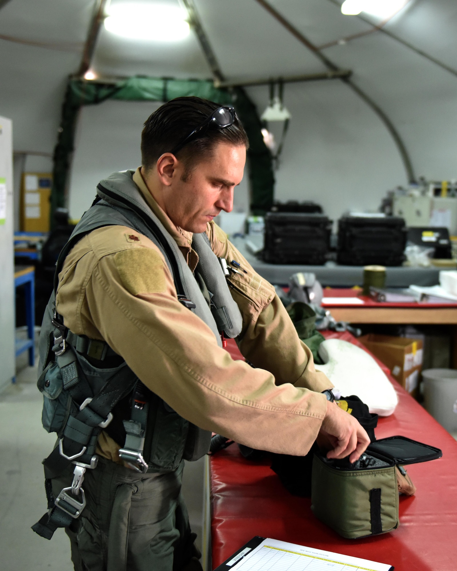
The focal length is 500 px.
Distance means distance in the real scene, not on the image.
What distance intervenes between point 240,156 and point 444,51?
16.4 ft

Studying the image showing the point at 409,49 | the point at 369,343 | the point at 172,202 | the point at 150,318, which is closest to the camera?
the point at 150,318

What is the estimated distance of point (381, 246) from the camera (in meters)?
4.23

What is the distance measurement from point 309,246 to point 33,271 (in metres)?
2.38

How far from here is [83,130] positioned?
24.9 ft

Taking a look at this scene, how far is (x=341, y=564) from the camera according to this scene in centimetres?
105

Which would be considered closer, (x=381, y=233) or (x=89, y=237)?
(x=89, y=237)

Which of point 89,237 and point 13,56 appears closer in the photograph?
point 89,237

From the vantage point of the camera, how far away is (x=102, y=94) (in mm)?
7301

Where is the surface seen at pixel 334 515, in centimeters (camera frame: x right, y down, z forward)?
(25, 54, 117)

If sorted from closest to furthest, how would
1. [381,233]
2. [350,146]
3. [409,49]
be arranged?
[381,233] → [409,49] → [350,146]

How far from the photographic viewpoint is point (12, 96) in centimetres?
691

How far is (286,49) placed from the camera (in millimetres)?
6461

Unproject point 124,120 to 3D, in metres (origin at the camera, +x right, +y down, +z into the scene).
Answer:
(-1.60, -2.53, 7.65)

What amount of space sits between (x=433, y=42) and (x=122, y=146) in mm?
4593

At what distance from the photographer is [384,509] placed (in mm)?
1164

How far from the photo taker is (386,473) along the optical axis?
1171 millimetres

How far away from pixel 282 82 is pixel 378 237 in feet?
12.8

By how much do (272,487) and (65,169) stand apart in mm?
7088

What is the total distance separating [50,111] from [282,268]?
5.13 m

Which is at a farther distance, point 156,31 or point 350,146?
point 350,146

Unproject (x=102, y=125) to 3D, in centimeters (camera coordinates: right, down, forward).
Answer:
(-193, -245, 763)

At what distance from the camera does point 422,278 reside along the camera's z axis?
4207mm
